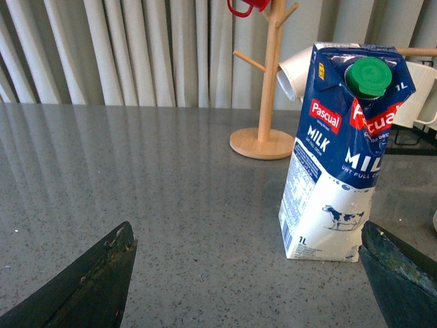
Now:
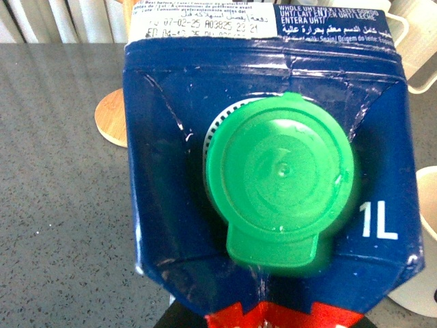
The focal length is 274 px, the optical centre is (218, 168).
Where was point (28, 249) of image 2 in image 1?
[202, 194]
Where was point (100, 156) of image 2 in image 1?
[235, 161]
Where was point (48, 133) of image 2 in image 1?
[201, 148]
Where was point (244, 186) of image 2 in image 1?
[365, 77]
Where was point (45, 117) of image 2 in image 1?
[197, 141]
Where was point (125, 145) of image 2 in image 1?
[251, 155]
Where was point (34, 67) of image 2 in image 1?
[185, 118]
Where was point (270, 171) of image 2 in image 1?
[372, 73]
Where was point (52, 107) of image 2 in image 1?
[200, 137]
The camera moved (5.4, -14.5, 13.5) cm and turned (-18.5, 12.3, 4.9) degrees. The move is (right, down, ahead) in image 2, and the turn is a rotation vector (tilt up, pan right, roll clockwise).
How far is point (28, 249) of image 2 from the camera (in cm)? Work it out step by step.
In image 1: (202, 194)
Lens distortion: small
With the camera's turn undone = (202, 194) rotated by (18.5, -12.3, -4.9) degrees = (138, 107)
Shift in y = 107 - 249 = -142 px
Pixels from centre = 107 - 168 = -61 px
Depth = (focal length × move down - pixels from centre × move ahead) / shift = (274 × (-14.5) - (-61) × 13.5) / (-142) = (-3973 - (-823.5)) / (-142) = -3149.5 / (-142) = 22.2 cm
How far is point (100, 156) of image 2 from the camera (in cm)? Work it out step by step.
In image 1: (235, 161)
Lens distortion: small
With the camera's turn undone = (235, 161) rotated by (18.5, -12.3, -4.9) degrees = (170, 69)
Shift in y = 69 - 156 = -87 px
Pixels from centre = 69 - 168 = -99 px
Depth = (focal length × move down - pixels from centre × move ahead) / shift = (274 × (-14.5) - (-99) × 13.5) / (-87) = (-3973 - (-1336.5)) / (-87) = -2636.5 / (-87) = 30.3 cm
